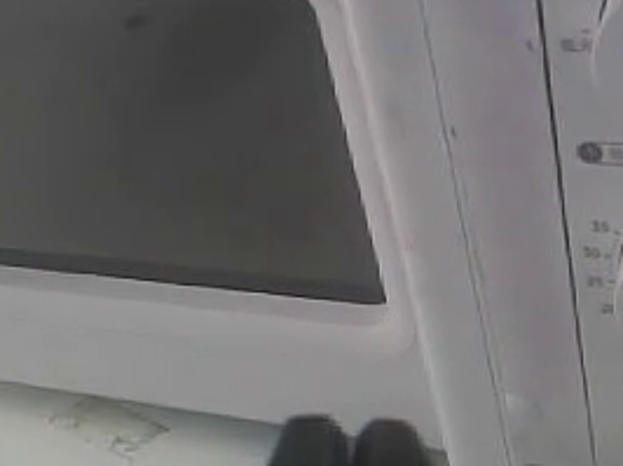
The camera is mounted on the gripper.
> camera to the spot at (158, 99) distance pls
Looks like 36.3 centimetres.
> Measure the straight-line distance from the spot at (350, 244) to the spot at (418, 120).
I'd say 9.7 centimetres.
> which is deeper the spot at (101, 179) or the spot at (539, 92)
My answer is the spot at (101, 179).
> is the camera less than 20 centimetres away from the spot at (350, 244)
Return a boolean.
False
